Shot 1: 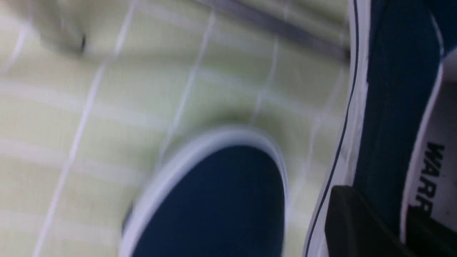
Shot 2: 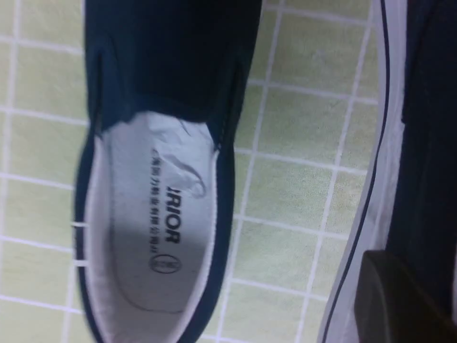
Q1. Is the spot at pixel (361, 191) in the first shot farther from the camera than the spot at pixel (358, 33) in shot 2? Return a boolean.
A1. False

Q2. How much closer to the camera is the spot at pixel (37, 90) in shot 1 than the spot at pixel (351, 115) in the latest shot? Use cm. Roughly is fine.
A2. 6

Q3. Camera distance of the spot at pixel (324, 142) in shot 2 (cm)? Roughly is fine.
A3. 24

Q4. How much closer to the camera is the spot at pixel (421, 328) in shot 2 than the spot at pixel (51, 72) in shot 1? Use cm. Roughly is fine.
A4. 10

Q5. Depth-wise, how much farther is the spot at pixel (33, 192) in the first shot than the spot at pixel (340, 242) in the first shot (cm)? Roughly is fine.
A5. 8

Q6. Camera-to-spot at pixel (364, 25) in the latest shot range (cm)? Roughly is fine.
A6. 23

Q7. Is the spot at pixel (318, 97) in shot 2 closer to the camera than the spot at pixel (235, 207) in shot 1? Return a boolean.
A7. False

